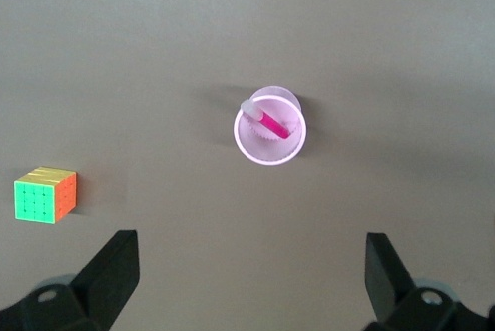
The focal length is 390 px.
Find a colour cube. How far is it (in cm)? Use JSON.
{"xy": [45, 193], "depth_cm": 55.0}
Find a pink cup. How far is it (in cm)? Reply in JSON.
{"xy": [263, 150], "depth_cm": 53.0}
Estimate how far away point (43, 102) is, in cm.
58.5
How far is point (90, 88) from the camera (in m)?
0.58
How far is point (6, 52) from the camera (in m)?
0.57
